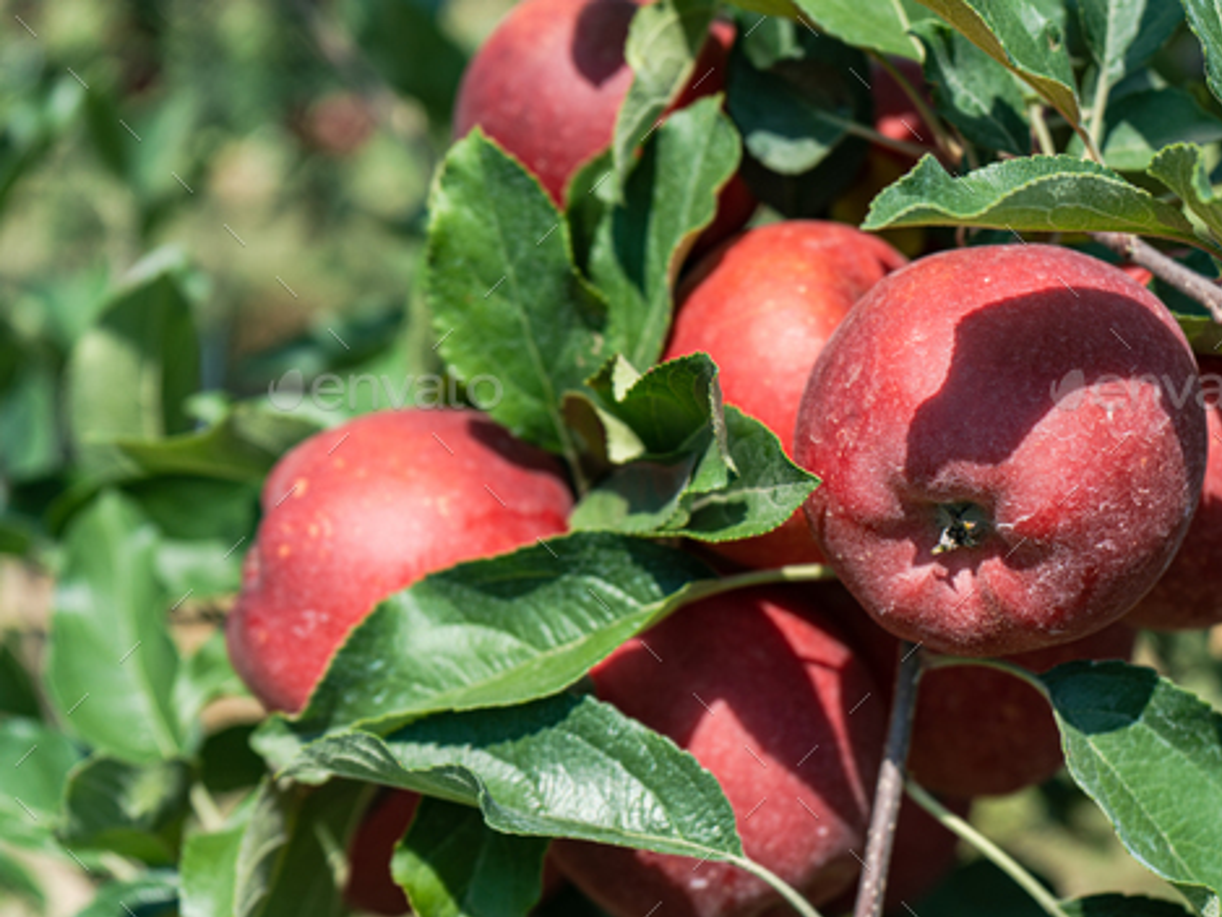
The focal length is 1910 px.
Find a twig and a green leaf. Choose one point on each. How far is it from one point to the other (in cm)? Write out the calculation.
Twig: at (884, 819), depth: about 38.1 cm
Green leaf: at (540, 751), depth: about 38.4 cm
Difference across the image: about 7.0 cm
Depth difference = 38.4 - 38.1 = 0.3 cm
Straight-line distance = sqrt(difference across the image^2 + depth difference^2) = sqrt(7.0^2 + 0.3^2) = 7.0 cm
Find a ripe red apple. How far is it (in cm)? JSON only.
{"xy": [1004, 449], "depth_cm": 34.6}
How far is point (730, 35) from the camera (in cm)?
46.1
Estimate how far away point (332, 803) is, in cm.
44.1
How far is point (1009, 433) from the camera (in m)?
0.346
